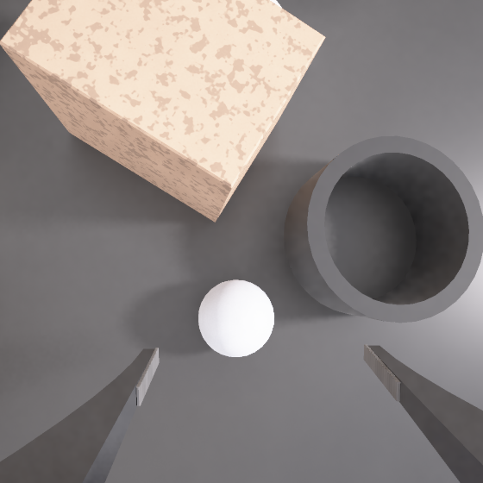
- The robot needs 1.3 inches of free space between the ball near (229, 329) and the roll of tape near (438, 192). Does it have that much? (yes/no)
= No.
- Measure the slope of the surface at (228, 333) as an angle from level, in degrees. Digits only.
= 25
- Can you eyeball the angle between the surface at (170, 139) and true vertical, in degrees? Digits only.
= 90
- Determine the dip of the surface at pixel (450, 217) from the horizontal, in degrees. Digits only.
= 90
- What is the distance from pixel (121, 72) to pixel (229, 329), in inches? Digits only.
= 4.7
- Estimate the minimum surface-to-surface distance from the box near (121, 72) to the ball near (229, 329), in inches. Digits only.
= 1.4
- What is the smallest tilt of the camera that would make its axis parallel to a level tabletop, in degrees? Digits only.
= 81
